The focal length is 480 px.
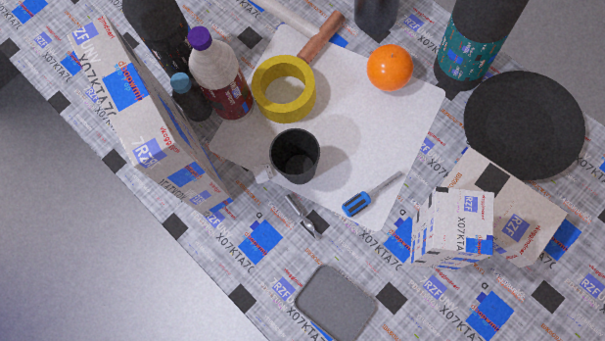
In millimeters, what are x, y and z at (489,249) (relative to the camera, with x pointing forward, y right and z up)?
(547, 215, -90)

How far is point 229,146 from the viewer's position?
828mm

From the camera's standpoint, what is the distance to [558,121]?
2.576 feet

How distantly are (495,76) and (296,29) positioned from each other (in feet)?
1.173

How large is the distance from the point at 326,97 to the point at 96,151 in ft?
1.362

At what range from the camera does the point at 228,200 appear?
0.782 meters

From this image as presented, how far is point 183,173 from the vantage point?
0.605 meters

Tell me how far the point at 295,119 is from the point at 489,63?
324 mm

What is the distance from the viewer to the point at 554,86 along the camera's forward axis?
0.791 m

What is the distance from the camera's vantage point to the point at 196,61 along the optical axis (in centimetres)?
67.2

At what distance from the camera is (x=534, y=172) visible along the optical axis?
2.478 feet

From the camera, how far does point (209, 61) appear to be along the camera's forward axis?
66.7cm

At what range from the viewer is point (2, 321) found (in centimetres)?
154.9

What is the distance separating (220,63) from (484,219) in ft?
1.331

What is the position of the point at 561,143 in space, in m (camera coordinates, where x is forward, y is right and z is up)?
(0.772, 0.420, 0.044)

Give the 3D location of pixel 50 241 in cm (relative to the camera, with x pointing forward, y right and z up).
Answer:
(161.3, -84.3, -23.7)
